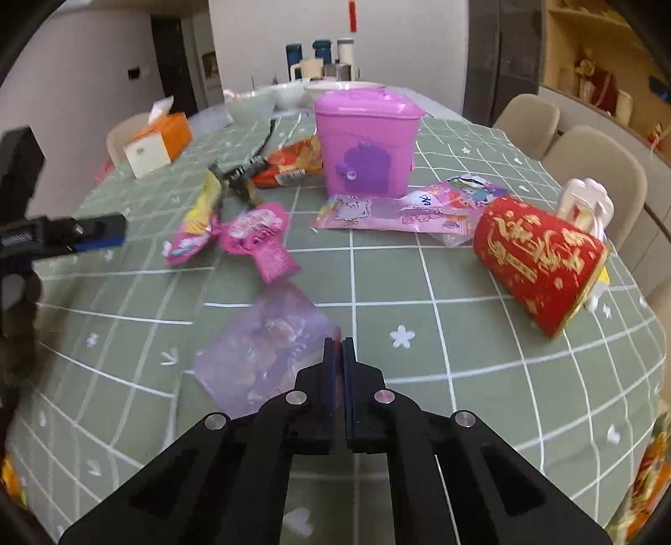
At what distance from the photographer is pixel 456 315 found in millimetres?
142

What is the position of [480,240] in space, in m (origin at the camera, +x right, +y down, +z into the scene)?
(0.093, -0.027, 0.147)

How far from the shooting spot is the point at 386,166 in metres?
0.19

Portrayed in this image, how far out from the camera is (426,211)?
0.18 metres

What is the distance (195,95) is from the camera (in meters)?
2.71

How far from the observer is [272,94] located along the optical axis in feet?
1.43

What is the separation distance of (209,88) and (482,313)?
4508 mm

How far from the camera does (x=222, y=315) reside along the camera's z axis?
5.94 inches

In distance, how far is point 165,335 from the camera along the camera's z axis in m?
0.14

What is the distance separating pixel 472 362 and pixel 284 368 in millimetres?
101

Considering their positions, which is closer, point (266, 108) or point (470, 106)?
point (266, 108)

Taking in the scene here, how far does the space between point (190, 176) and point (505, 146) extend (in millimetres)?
524

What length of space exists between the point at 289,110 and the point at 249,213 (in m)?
0.50

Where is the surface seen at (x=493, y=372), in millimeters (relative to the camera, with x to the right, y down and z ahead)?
(86, 50, 116)

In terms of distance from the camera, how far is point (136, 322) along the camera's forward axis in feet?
0.49

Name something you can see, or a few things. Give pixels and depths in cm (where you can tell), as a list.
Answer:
- pink foil wrapper [262, 239]: 16.1 cm
- red paper cup [541, 260]: 10.6 cm
- pink lidded trash bin [363, 142]: 17.2 cm
- pink printed wrapper [402, 211]: 18.2 cm
- clear purplish plastic bag [260, 356]

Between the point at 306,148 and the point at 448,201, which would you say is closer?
the point at 448,201

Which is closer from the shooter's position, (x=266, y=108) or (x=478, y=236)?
(x=478, y=236)
